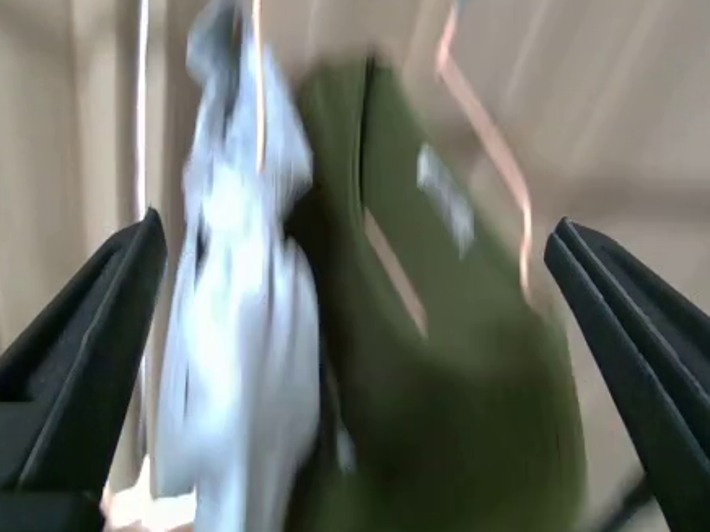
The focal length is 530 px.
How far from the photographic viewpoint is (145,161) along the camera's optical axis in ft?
2.167

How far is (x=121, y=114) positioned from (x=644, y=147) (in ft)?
1.923

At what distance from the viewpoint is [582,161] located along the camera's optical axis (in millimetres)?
598

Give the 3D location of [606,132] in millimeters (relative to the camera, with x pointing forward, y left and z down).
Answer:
(572, -265, -141)

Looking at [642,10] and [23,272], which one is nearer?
[642,10]

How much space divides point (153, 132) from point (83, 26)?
140 millimetres

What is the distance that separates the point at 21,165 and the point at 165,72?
252 millimetres

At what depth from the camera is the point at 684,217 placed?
2.022 ft

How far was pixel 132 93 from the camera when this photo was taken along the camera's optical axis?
0.593 metres

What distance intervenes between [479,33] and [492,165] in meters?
0.150

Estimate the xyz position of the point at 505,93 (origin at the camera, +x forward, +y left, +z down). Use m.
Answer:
(0.564, -0.158, -0.182)

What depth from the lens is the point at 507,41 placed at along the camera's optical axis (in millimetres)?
530

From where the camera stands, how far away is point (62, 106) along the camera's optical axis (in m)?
0.592

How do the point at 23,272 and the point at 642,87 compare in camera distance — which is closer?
the point at 642,87

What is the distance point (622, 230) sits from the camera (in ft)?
2.092

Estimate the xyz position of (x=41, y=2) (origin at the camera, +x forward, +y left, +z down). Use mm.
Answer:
(517, 323, -273)

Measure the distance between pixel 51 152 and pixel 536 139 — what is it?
58.0cm

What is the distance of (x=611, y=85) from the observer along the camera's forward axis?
54.2cm

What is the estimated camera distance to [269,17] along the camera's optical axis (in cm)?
53.0

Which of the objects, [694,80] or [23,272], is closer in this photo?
[694,80]

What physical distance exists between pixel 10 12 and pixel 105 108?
0.132 m
